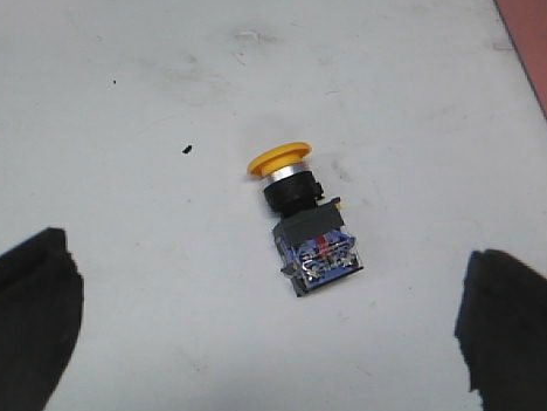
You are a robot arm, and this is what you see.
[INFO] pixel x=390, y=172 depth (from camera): 34.7 cm
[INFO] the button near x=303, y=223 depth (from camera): 29.4 cm
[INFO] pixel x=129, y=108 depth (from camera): 33.3 cm
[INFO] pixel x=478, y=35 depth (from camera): 39.0 cm
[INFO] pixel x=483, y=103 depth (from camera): 37.2 cm
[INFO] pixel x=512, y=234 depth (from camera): 34.6 cm
